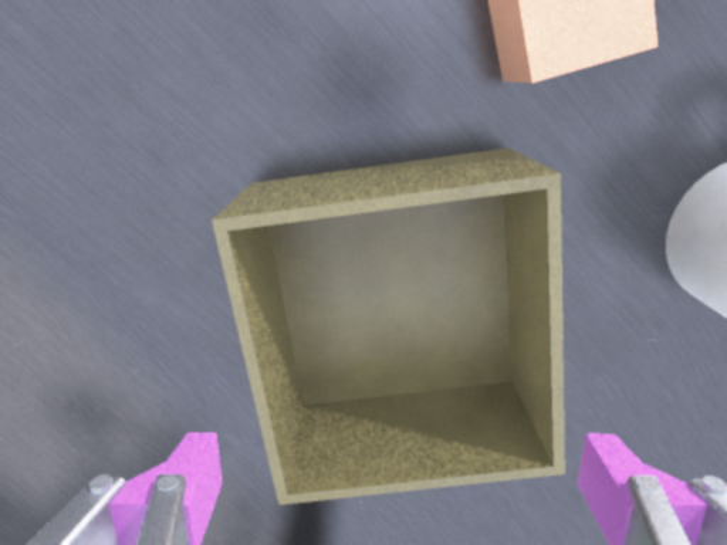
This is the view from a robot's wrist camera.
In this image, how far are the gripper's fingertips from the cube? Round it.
Roughly 0.15 m.
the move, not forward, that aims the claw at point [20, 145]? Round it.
0.17 m to the left and 0.07 m up.
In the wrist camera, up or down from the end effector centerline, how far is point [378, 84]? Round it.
0.09 m up.
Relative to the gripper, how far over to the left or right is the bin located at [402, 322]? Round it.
0.01 m to the right.
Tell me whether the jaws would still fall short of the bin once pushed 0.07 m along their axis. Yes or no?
Yes.
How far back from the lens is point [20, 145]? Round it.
Roughly 0.25 m.
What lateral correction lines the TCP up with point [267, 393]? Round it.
0.05 m to the left.
